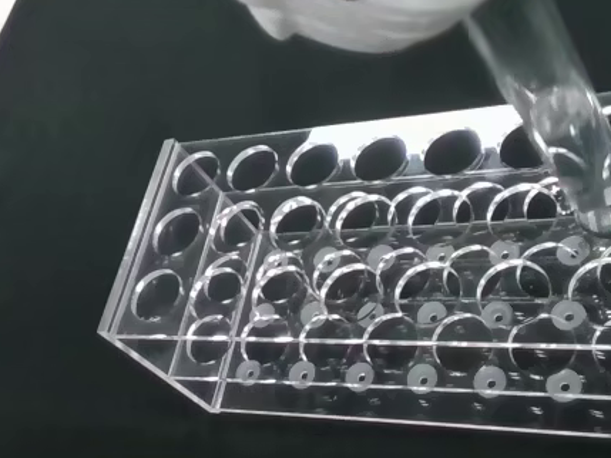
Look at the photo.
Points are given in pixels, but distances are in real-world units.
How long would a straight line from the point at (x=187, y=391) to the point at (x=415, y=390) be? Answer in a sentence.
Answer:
Taking depth into account, the point at (x=187, y=391) and the point at (x=415, y=390) are 3.4 inches apart.
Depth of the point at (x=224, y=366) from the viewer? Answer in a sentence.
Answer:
Looking through the camera, the point at (x=224, y=366) is about 12.8 inches away.
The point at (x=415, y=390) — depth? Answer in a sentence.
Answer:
The z-distance from the camera to the point at (x=415, y=390) is 11.9 inches.
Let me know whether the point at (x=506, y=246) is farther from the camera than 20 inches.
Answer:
Nope.
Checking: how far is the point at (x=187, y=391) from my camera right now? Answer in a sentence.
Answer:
The distance from the camera to the point at (x=187, y=391) comes out to 12.8 inches.
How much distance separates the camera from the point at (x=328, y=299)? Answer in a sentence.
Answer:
In this image, the depth of the point at (x=328, y=299) is roughly 12.5 inches.
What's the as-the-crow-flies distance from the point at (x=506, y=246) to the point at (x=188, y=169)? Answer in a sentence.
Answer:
A straight line from the point at (x=506, y=246) to the point at (x=188, y=169) would be 4.5 inches long.
